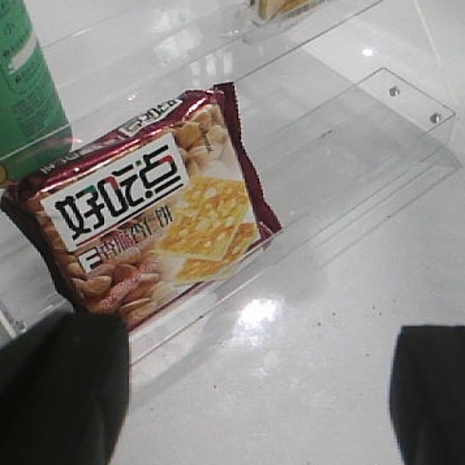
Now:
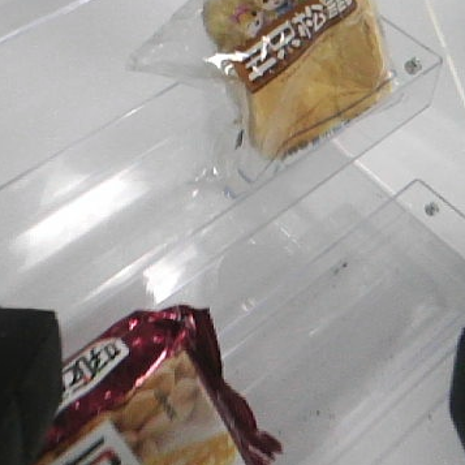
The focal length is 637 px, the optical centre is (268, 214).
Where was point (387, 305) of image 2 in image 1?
[361, 156]
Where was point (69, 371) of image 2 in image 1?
[144, 115]
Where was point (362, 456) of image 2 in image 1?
[339, 241]
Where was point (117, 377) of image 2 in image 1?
[175, 113]
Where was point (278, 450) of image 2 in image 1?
[278, 228]
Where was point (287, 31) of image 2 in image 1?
out of view
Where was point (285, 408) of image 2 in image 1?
[284, 214]
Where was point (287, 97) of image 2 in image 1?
out of view
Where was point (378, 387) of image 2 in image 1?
[352, 202]
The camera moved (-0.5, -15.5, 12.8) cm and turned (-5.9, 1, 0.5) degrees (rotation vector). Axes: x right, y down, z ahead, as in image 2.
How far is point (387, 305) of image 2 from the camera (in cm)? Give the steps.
Match in image 1: (361, 156)
Lens distortion: small
Corrected for the turn = (361, 156) rotated by (5.9, -1, -0.5) degrees = (350, 88)
Parallax in y = 88 - 305 = -217 px
Pixels from centre = 88 - 214 = -126 px
Depth = (focal length × move down - pixels from centre × move ahead) / parallax = (637 × (-15.5) - (-126) × 12.8) / (-217) = (-9873.5 - (-1612.8)) / (-217) = -8260.7 / (-217) = 38.1 cm
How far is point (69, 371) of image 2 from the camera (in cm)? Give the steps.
Match in image 1: (144, 115)
Lens distortion: small
Corrected for the turn = (144, 115) rotated by (5.9, -1, -0.5) degrees = (128, 47)
Parallax in y = 47 - 371 = -324 px
Pixels from centre = 47 - 214 = -167 px
Depth = (focal length × move down - pixels from centre × move ahead) / parallax = (637 × (-15.5) - (-167) × 12.8) / (-324) = (-9873.5 - (-2137.6)) / (-324) = -7735.9 / (-324) = 23.9 cm
